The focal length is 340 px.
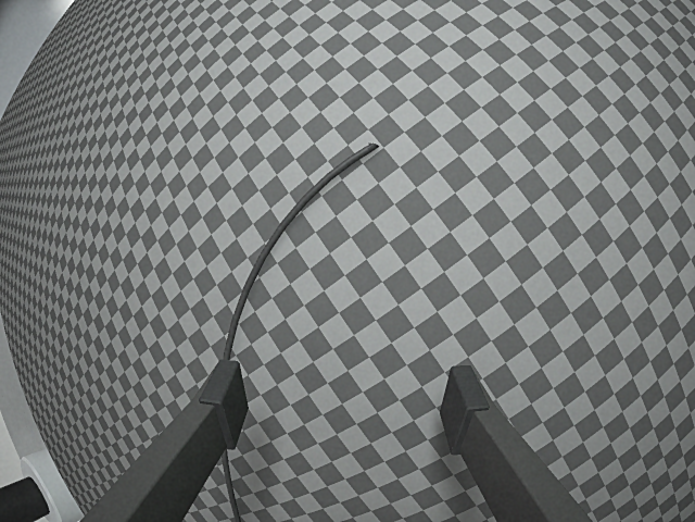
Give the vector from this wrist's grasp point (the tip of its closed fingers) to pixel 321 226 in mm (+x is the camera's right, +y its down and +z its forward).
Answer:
(-9, -55, 29)

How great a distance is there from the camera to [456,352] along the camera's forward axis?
0.12 m

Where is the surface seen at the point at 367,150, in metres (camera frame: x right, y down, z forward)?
(0.008, -0.042, 0.124)

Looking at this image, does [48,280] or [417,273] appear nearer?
[417,273]

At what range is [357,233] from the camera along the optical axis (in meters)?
0.13

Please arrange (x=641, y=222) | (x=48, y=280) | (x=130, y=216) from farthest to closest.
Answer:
(x=48, y=280), (x=130, y=216), (x=641, y=222)

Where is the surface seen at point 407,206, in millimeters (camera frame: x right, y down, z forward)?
(22, -20, 122)

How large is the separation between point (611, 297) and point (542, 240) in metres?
0.04

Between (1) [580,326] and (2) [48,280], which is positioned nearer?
(1) [580,326]

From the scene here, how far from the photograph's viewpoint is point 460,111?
11.7cm

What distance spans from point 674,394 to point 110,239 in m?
0.30

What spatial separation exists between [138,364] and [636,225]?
0.25 meters

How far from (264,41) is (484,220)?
0.443 ft

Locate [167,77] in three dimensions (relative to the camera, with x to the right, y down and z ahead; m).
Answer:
(-0.106, -0.108, 0.161)

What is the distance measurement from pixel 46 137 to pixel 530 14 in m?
0.37

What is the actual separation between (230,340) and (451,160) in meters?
0.12

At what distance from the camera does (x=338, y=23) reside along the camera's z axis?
0.435 feet

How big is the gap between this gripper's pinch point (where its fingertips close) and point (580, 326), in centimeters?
8.8

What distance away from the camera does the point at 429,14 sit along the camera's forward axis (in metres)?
0.12

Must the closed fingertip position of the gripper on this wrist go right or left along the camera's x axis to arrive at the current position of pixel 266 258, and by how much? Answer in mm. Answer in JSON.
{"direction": "left", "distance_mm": 32}

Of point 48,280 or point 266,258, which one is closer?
point 266,258

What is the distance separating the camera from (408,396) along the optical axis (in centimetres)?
12.0

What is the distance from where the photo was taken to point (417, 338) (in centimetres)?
12.0

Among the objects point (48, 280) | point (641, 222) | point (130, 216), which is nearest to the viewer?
point (641, 222)

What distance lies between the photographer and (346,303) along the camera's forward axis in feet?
0.42

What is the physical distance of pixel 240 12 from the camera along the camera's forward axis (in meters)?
0.15
